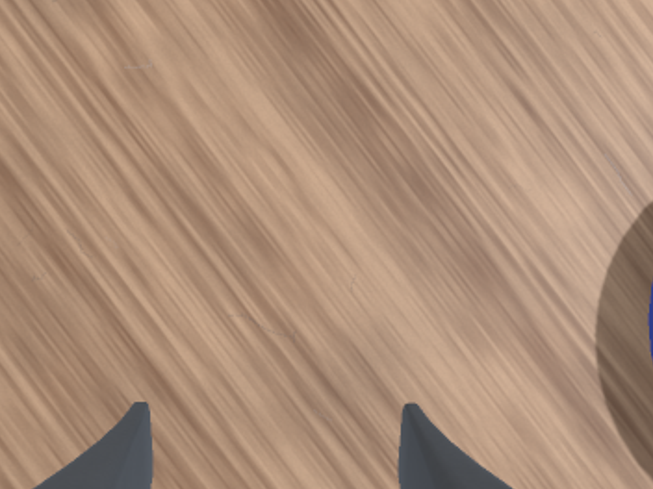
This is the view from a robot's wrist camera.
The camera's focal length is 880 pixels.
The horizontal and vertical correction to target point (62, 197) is 61 millimetres left and 15 millimetres up.
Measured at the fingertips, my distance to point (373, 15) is 152 millimetres.
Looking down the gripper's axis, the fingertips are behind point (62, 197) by 108 millimetres.
